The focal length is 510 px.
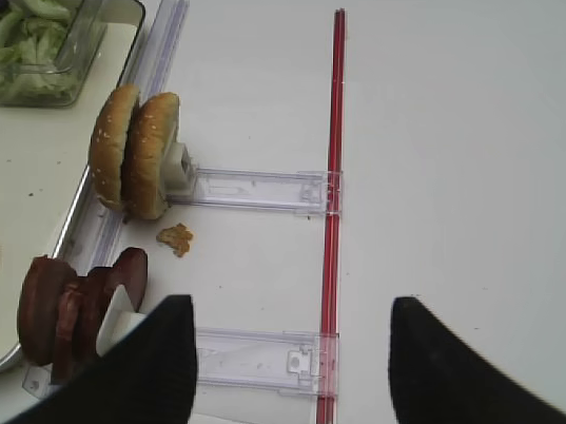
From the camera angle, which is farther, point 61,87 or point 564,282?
point 61,87

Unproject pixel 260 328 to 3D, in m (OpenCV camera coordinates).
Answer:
(-0.014, 0.077, 0.342)

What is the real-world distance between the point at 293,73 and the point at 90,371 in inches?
16.40

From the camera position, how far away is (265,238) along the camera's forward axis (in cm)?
37.9

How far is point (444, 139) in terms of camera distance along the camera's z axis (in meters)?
0.425

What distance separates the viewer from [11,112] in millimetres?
446

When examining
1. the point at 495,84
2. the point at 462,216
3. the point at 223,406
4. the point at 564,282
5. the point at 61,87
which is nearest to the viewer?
the point at 223,406

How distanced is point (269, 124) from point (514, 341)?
24.8 cm

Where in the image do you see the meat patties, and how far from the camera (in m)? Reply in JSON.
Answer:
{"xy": [75, 299], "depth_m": 0.294}

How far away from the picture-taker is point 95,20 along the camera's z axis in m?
0.463

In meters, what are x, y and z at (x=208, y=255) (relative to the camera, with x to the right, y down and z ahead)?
(-0.054, 0.031, 0.372)

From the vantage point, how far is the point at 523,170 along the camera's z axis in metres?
0.407

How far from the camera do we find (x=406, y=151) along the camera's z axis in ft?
1.378

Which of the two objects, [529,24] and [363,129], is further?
[529,24]

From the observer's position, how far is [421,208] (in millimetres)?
391

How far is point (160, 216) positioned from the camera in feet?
1.281

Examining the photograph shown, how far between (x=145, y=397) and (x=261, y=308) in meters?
0.264

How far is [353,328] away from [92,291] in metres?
0.164
